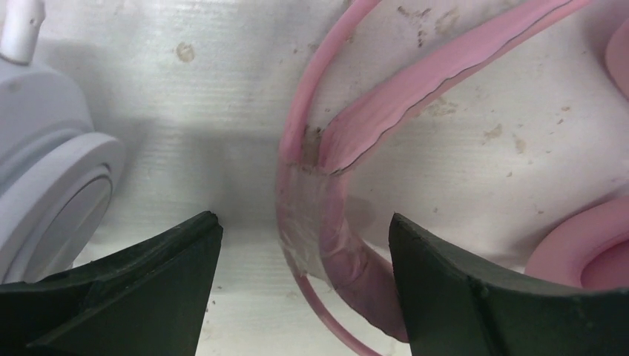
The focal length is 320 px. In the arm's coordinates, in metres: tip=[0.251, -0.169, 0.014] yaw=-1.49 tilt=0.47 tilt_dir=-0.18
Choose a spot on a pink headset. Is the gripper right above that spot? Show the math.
Pink headset: pixel (328, 254)
Going straight down, the gripper lands at: (301, 218)
Gap right in the picture: about 0.006 m
Gap up in the picture: about 0.010 m (measured parallel to the ground, though from here the point appears below the landing spot)
Picture right, in the arm's axes = (cos(yaw), sin(yaw)) = (cos(-1.49), sin(-1.49)) = (0.081, -0.997)
Picture up, in the arm's axes = (-sin(yaw), cos(yaw)) = (0.997, 0.081)
Move = gap right * picture right + gap up * picture up = 0.006 * (0.081, -0.997) + 0.010 * (0.997, 0.081) = (0.010, -0.005) m
Goal = tip + move = (0.251, -0.169) + (0.010, -0.005) = (0.261, -0.174) m
Length of the move = sqrt(0.010^2 + (-0.005)^2) = 0.011 m
Lined up (within 0.02 m)? 0.011 < 0.02, so yes
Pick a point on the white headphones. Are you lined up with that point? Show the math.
White headphones: pixel (61, 159)
Going straight down, the gripper lands at: (301, 218)
Gap right in the picture: about -0.065 m
Gap up in the picture: about 0.048 m
Picture right, in the arm's axes = (cos(yaw), sin(yaw)) = (cos(-1.49), sin(-1.49)) = (0.081, -0.997)
Picture up, in the arm's axes = (-sin(yaw), cos(yaw)) = (0.997, 0.081)
Move = gap right * picture right + gap up * picture up = -0.065 * (0.081, -0.997) + 0.048 * (0.997, 0.081) = (0.043, 0.069) m
Goal = tip + move = (0.251, -0.169) + (0.043, 0.069) = (0.294, -0.100) m
Length of the move = sqrt(0.043^2 + 0.069^2) = 0.081 m
Lined up (within 0.02 m)? 0.081 >= 0.02, so no
